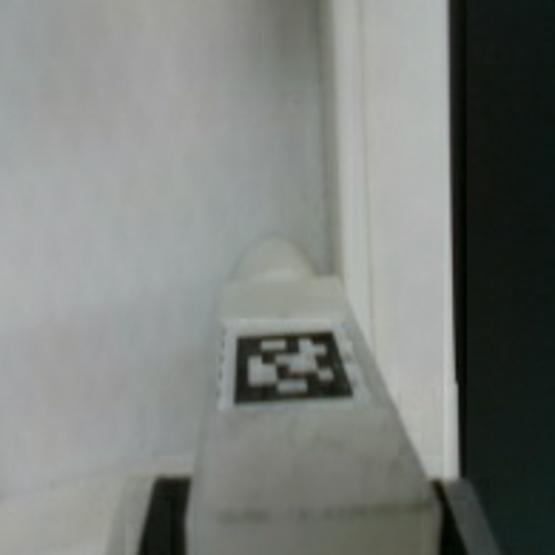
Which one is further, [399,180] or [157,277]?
[157,277]

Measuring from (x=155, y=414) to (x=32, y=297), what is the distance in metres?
0.044

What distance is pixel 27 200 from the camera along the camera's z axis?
13.7 cm

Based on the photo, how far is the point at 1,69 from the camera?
132 mm

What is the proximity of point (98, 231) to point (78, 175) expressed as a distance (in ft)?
0.037

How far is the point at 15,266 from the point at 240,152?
73mm

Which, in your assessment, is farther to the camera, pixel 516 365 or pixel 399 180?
pixel 516 365

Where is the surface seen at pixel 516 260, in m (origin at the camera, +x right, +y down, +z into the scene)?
(0.076, -0.003, 0.146)

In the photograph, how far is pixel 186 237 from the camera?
5.54 inches

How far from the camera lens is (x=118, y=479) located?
14.5cm

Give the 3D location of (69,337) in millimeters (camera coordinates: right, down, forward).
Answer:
(-67, 11, 143)

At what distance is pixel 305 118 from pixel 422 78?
0.122 ft

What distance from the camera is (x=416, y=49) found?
110mm

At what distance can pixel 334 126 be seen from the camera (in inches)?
4.48

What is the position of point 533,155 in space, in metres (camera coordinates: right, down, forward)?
(0.079, -0.021, 0.142)

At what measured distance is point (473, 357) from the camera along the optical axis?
0.150 meters

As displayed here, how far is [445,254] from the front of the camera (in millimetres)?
118

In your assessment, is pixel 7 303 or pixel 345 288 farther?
pixel 7 303

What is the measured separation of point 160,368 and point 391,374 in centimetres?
7.3

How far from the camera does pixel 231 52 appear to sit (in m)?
0.134

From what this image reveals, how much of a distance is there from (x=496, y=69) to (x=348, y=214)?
5.9 cm
